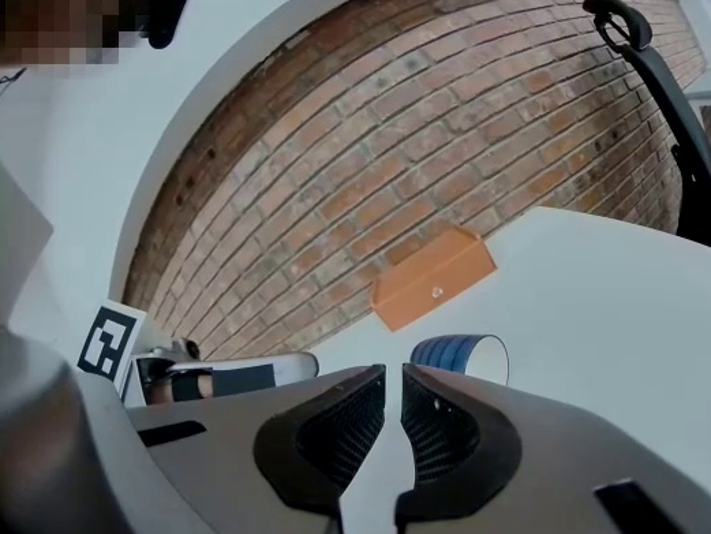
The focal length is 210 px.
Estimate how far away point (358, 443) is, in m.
0.077
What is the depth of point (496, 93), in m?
0.369
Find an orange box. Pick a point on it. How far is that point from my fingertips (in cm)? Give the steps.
Where the fingertips would meet: at (374, 363), depth: about 10.7 cm
Orange box: at (456, 258), depth: about 35.4 cm
Ahead = object depth - fingertip depth = 35.4 - 10.7 = 24.7 cm
Right of the fingertips: about 12.9 cm
Down from the fingertips: about -6.6 cm
Total distance = sqrt(ahead^2 + right^2 + down^2) = sqrt(24.7^2 + 12.9^2 + (-6.6)^2) = 28.6 cm
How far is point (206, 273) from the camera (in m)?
0.531
